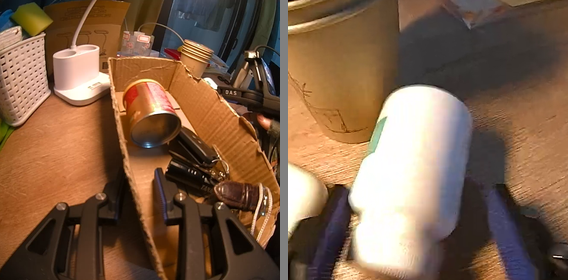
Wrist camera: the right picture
- What width must the gripper clear to close on the white bottle near (411, 182)?
- 4.0 centimetres.
- Measure the white bottle near (411, 182) to the paper cups near (317, 5), straight line.
- 6.8 centimetres.
- What distance separates the white bottle near (411, 182) from the camera?
- 10.2 centimetres.
